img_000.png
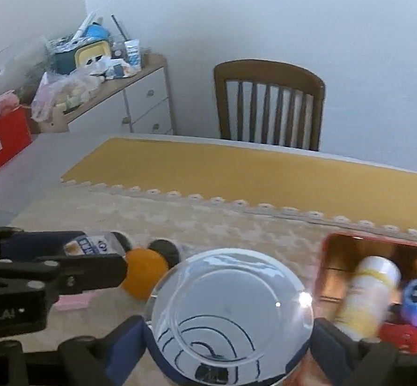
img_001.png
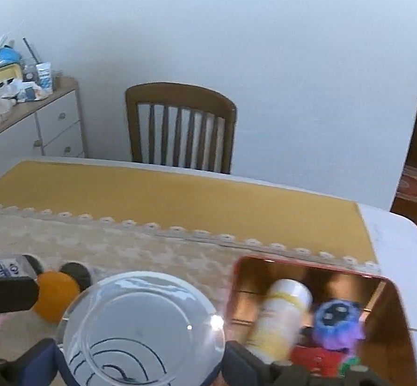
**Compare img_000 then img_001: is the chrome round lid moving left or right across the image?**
left

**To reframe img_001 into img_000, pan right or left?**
left

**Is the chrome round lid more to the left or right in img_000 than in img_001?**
right

